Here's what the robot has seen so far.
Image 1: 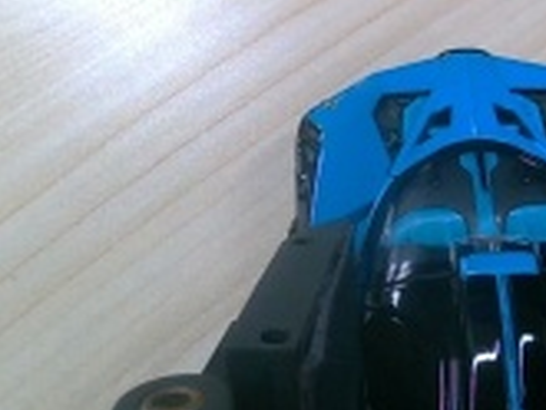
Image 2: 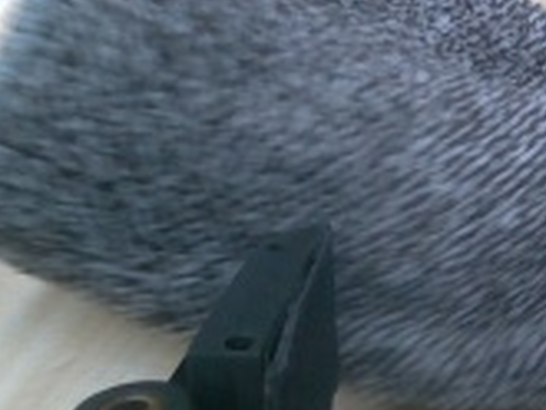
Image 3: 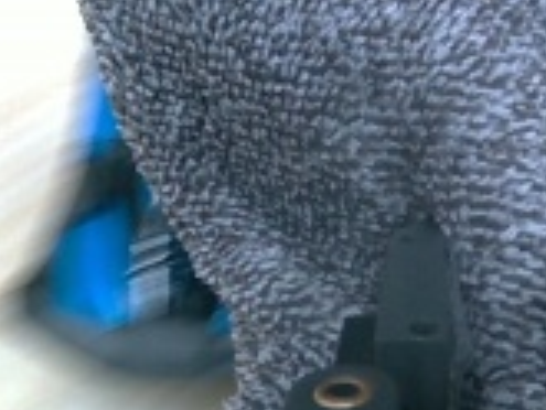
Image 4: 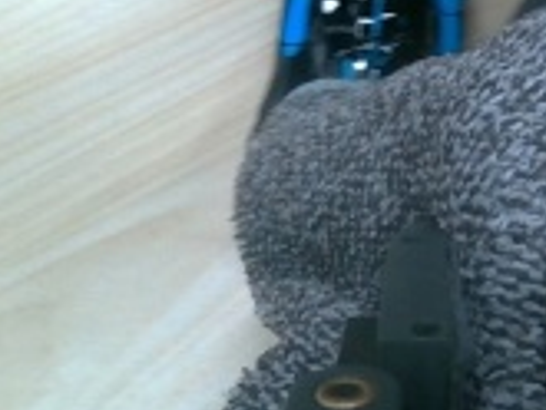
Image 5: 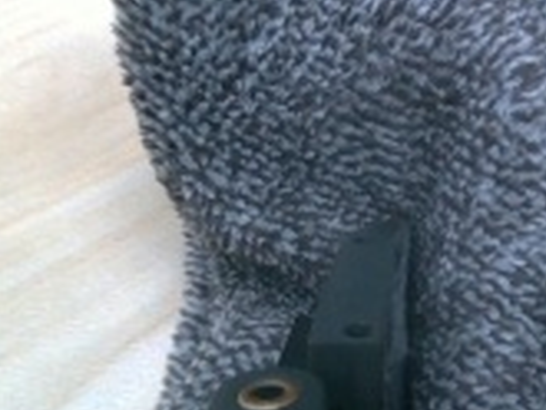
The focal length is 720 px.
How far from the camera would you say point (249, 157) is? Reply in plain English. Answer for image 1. 16.3cm or so.
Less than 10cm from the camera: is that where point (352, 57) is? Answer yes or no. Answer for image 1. No
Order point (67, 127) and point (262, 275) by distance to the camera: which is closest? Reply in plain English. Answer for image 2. Going with point (262, 275).
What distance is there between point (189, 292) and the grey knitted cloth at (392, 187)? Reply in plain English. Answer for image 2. I'd say 3.1cm.
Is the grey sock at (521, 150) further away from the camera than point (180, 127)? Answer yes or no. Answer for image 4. No
